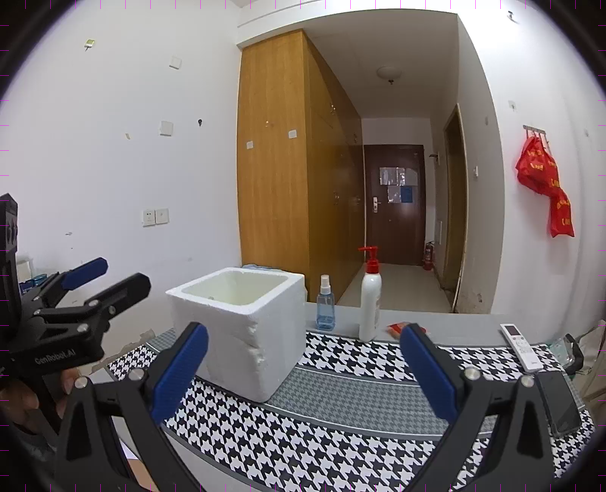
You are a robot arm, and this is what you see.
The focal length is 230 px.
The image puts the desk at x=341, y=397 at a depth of 1.0 feet.
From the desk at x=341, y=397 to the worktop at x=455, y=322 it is 1.2 feet.
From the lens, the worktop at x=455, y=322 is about 1.6 feet away.
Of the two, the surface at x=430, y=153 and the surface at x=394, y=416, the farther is the surface at x=430, y=153.
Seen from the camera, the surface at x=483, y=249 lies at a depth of 4.2 feet.
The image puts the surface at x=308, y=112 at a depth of 4.6 feet.
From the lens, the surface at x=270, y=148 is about 5.0 feet away.
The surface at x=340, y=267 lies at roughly 8.1 feet from the camera.
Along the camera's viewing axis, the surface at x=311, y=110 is 4.8 feet out.
